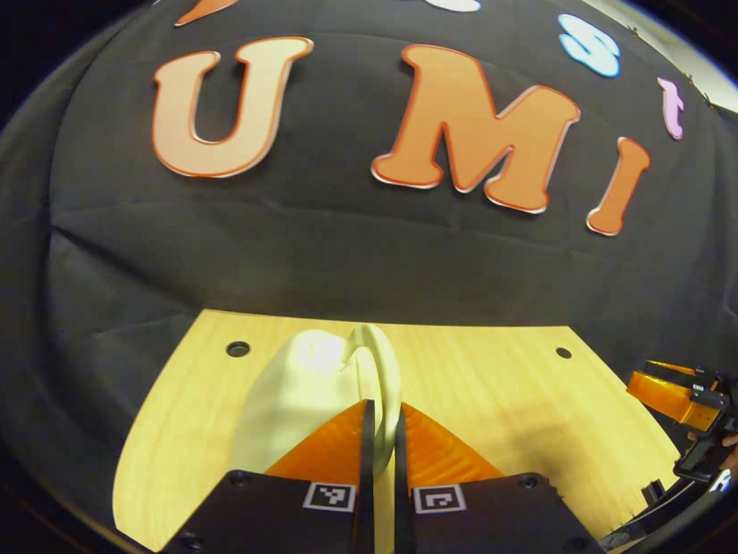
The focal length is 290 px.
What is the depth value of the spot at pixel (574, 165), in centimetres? About 43.5 cm.
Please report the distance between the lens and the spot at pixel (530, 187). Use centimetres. About 48.5 cm.
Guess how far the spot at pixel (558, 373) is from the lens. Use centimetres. About 59.5 cm.
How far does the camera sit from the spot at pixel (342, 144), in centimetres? About 45.1 cm.
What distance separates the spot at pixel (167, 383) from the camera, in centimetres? About 45.2 cm.
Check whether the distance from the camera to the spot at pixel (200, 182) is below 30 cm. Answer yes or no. No.
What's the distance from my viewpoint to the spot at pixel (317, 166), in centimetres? About 47.7 cm.
